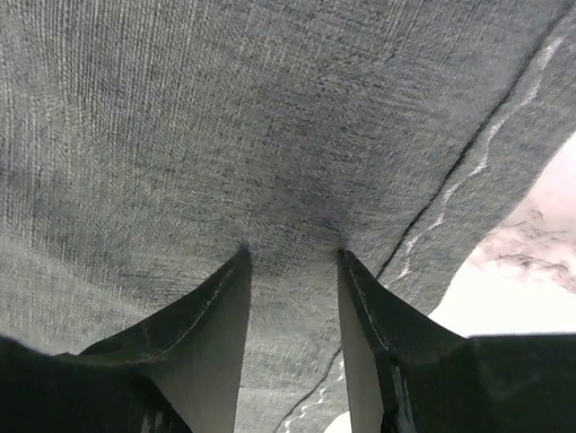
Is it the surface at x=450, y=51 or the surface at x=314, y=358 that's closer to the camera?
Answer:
The surface at x=450, y=51
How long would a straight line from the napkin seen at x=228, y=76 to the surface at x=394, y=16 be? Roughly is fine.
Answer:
43mm
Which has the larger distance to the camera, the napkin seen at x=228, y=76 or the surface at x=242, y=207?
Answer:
The surface at x=242, y=207
